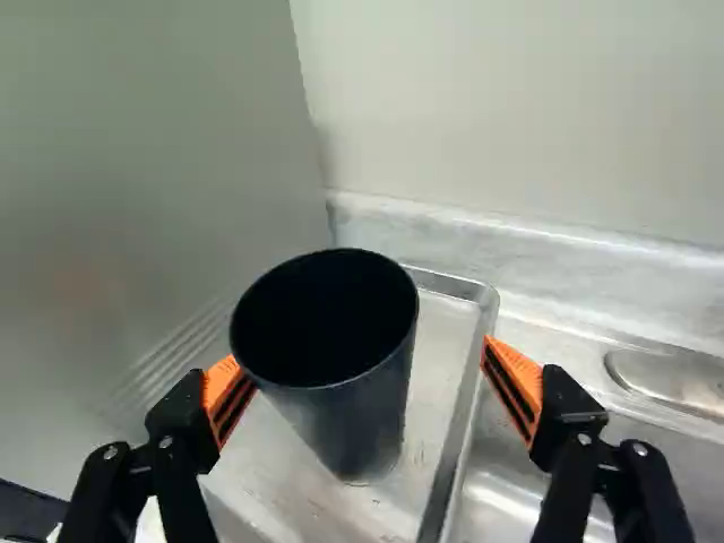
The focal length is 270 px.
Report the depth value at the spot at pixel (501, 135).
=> 0.287 metres
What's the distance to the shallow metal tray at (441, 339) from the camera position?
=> 0.311 metres
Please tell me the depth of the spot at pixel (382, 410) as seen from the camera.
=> 0.126 metres
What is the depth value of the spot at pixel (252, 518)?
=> 0.199 metres
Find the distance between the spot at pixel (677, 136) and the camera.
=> 0.228 metres
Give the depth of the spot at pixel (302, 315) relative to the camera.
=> 0.170 metres
